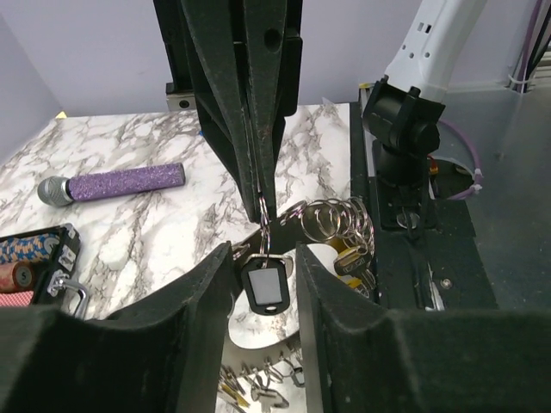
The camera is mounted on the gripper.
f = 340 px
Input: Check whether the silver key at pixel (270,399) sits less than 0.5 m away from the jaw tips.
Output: yes
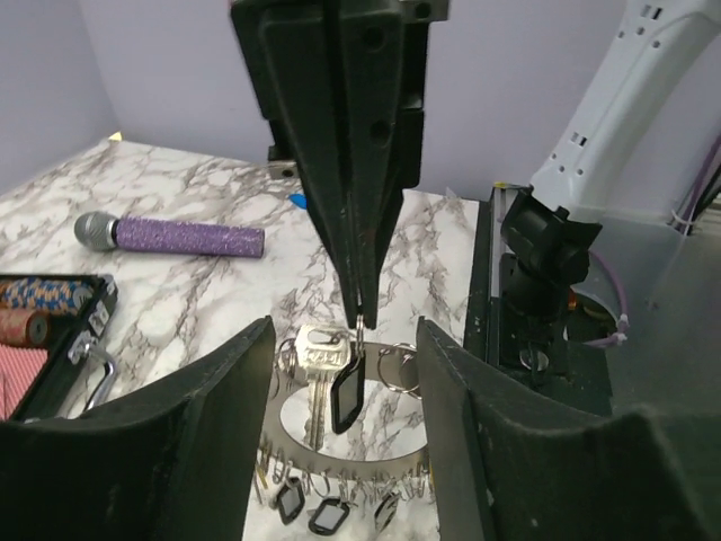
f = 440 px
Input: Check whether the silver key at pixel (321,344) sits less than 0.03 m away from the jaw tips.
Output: no
